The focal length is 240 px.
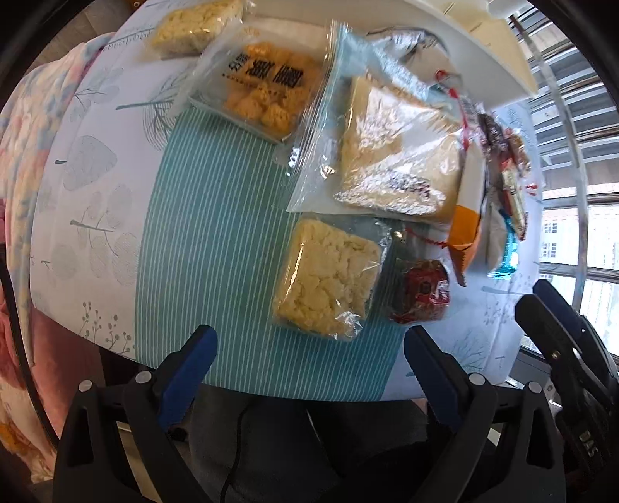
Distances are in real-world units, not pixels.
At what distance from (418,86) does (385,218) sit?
0.361ft

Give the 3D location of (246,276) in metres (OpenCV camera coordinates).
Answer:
(-0.045, 0.010, 0.169)

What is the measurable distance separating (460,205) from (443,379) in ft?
0.449

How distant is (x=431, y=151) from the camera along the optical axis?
0.141 m

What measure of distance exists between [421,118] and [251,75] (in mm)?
119

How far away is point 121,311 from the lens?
15.6cm

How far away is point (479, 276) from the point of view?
0.652 ft

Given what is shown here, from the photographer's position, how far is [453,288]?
19.4 cm

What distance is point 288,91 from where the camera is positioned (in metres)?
0.127

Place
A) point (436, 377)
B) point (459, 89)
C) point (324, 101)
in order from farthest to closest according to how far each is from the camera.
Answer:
point (459, 89) > point (324, 101) > point (436, 377)

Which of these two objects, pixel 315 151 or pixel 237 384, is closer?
pixel 315 151

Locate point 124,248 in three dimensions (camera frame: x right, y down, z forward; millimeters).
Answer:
(-151, -11, 153)

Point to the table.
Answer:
(93, 162)

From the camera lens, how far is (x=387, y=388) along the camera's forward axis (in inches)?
7.58

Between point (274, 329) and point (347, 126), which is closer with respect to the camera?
point (347, 126)

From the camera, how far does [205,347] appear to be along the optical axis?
0.092 meters

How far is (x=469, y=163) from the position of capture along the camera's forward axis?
0.158m

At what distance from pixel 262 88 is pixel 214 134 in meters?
0.056
